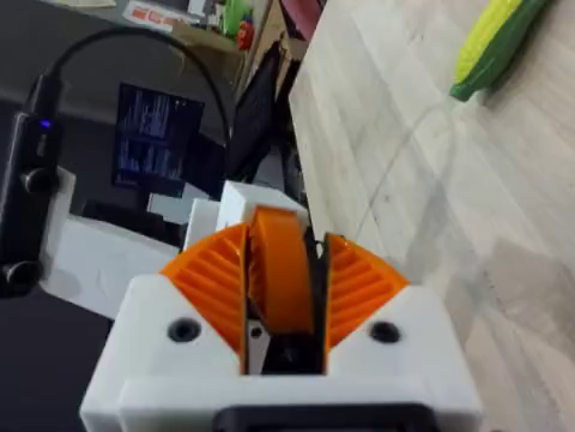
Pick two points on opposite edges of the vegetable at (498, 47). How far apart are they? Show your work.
True span ≈ 3.5 cm
Edge pixels: (470, 30), (514, 57)
Span in pixels = √((514 - 470)² + (57 - 30)²) = 52 px
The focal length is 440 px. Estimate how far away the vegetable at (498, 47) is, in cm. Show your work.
Distance from the camera = focal length · true span / span in pixels = 440 · 3.5 / 52 = 29.6 cm
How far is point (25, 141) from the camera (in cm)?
29.1
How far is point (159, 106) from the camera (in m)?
2.033
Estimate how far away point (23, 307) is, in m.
2.075
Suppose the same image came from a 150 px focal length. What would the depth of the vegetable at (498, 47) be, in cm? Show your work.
Distance from the camera = focal length · true span / span in pixels = 150 · 3.5 / 52 = 10.1 cm
